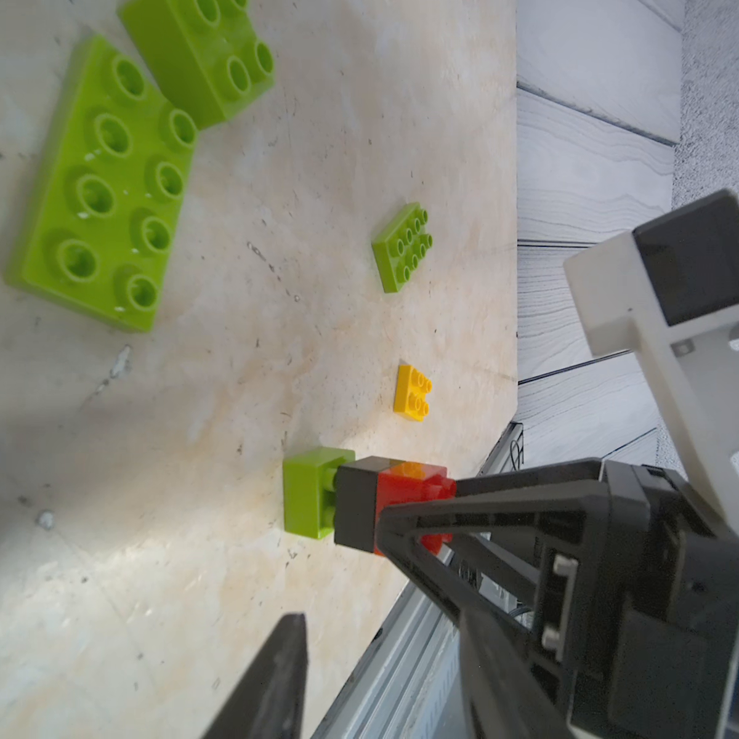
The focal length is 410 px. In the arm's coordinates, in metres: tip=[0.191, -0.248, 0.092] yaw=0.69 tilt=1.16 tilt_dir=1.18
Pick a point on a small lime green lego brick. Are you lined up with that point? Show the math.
Small lime green lego brick: at (404, 242)
Spot straight below the gripper: (156, 561)
Error right in the picture ≈ 0.156 m
Error up in the picture ≈ 0.133 m
Picture right, in the arm's axes = (cos(yaw), sin(yaw)) = (cos(0.69), sin(0.69)) = (0.771, 0.637)
Picture up, in the arm's axes = (-sin(yaw), cos(yaw)) = (-0.637, 0.771)
Move = error right × picture right + error up × picture up = 0.156 × (0.771, 0.637) + 0.133 × (-0.637, 0.771) = (0.036, 0.202) m
Target = tip + move = (0.191, -0.248) + (0.036, 0.202) = (0.227, -0.046) m
Length of the move = √(0.036² + 0.202²) = 0.205 m
Lined up (within 0.02 m)? 0.205 ≥ 0.02, so no
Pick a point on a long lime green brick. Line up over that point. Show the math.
Long lime green brick: at (92, 252)
Spot straight below the gripper: (156, 561)
Error right in the picture ≈ -0.025 m
Error up in the picture ≈ 0.081 m
Picture right, in the arm's axes = (cos(yaw), sin(yaw)) = (cos(0.69), sin(0.69)) = (0.771, 0.637)
Picture up, in the arm's axes = (-sin(yaw), cos(yaw)) = (-0.637, 0.771)
Move = error right × picture right + error up × picture up = -0.025 × (0.771, 0.637) + 0.081 × (-0.637, 0.771) = (-0.071, 0.047) m
Target = tip + move = (0.191, -0.248) + (-0.071, 0.047) = (0.120, -0.201) m
Length of the move = √((-0.071)² + 0.047²) = 0.085 m
Already lined up (within 0.02 m)? 0.085 ≥ 0.02, so no
